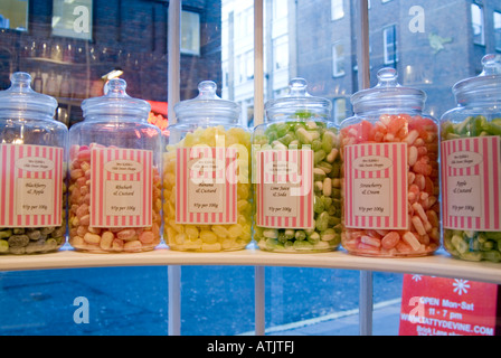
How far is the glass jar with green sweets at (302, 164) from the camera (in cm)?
91.3
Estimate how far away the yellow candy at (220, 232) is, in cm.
92.3
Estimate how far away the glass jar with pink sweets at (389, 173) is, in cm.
84.5
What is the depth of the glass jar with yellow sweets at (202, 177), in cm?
93.5
